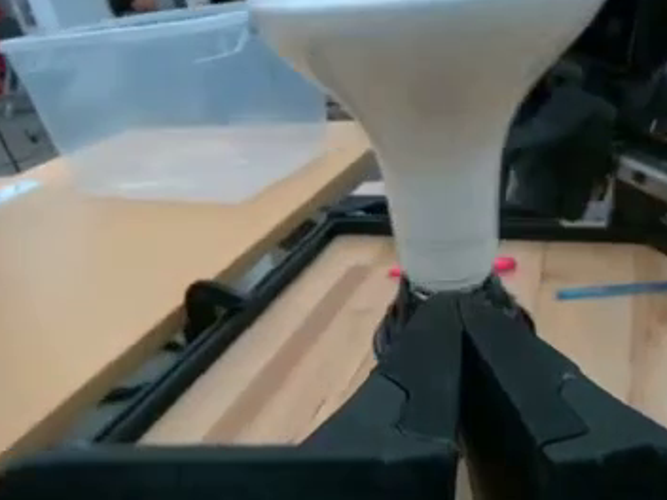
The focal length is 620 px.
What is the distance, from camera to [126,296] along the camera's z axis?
2.145ft

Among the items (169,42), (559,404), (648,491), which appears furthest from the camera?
(169,42)

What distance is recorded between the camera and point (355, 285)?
2.136ft

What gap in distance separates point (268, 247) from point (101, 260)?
0.19 meters

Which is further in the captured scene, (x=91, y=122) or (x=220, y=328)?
(x=91, y=122)

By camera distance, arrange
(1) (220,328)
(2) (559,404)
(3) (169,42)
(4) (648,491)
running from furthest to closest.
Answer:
(3) (169,42)
(1) (220,328)
(2) (559,404)
(4) (648,491)

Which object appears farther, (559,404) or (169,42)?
(169,42)

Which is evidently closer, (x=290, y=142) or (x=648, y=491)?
(x=648, y=491)

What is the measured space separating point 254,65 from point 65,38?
9.97 inches

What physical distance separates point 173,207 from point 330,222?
0.830ft

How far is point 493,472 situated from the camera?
0.08 metres

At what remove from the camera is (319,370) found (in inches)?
21.08

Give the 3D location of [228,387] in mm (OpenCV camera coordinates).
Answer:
(-87, 116, 540)

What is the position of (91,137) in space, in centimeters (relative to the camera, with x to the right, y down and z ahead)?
(-33.6, -15.9, 89.5)

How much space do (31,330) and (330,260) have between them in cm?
30.5

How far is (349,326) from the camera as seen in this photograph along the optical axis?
58.5cm

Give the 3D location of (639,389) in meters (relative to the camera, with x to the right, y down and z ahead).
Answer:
(0.228, 0.104, 0.438)

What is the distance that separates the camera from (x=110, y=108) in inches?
33.54

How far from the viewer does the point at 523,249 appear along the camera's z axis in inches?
25.86

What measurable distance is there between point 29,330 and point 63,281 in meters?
0.10

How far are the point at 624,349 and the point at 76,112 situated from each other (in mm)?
765

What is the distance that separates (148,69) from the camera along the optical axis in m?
0.79

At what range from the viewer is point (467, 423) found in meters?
0.09
